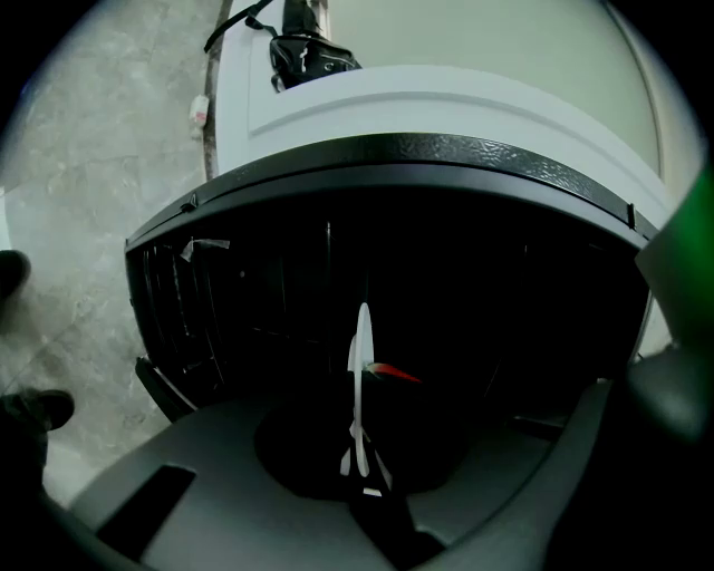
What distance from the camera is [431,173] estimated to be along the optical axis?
0.07 m

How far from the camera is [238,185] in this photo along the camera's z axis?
0.292 ft

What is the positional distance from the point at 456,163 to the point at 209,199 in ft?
0.55

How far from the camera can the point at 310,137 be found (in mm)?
345

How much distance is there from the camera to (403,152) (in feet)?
0.21

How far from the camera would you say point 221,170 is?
0.45m

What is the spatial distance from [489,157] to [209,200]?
7.27 inches

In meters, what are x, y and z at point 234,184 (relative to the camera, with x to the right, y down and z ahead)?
(-0.083, -0.069, 0.089)

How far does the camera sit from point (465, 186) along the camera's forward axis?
0.208 ft

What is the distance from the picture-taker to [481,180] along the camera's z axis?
60mm

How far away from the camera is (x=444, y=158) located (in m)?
0.06

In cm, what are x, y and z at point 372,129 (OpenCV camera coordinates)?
(3.4, -35.9, 30.4)

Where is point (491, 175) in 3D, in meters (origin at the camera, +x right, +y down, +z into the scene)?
(0.062, -0.051, 0.057)

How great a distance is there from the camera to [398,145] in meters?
0.06
